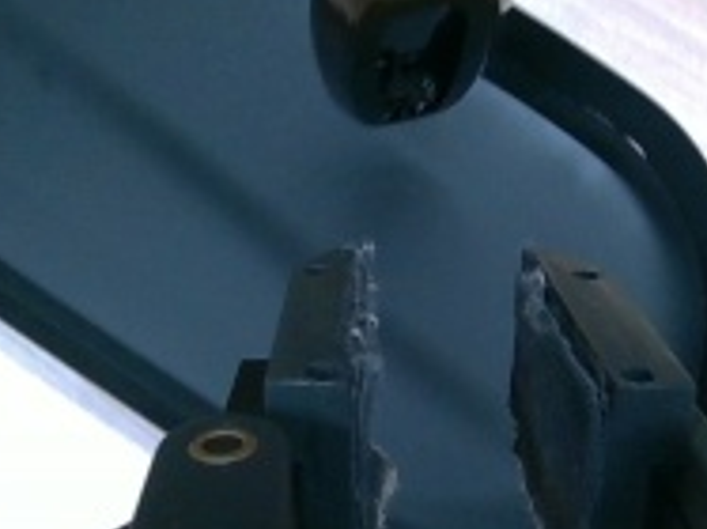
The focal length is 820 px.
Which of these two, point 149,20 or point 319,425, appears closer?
point 319,425

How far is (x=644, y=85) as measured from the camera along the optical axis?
0.267 metres

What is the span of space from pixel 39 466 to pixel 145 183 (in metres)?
0.094

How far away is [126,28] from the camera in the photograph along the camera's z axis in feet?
0.883

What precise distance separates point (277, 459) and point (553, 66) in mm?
208

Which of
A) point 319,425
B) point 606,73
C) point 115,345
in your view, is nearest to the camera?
point 319,425

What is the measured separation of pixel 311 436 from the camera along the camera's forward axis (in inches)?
2.92

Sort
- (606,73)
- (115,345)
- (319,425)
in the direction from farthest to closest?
(115,345) > (606,73) > (319,425)

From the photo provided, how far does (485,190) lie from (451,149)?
17mm

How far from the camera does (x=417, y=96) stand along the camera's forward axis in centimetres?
18.9

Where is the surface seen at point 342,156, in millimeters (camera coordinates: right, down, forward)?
(-3, -34, 262)

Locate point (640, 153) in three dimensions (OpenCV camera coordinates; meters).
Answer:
(0.091, -0.035, 0.258)

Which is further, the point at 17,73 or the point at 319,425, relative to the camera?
the point at 17,73

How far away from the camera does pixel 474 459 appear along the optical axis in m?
0.248

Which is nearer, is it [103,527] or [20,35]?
[103,527]

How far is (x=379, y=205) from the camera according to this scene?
259mm

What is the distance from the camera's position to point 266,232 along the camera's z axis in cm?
26.0

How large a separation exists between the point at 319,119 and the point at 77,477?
134mm

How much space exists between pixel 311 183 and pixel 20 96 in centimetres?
9.8

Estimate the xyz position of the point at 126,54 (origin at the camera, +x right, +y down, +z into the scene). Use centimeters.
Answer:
(-7.3, -6.7, 26.8)

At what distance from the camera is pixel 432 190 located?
25.9 centimetres

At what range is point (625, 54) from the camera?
0.268 meters

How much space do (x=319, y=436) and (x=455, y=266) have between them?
186 millimetres
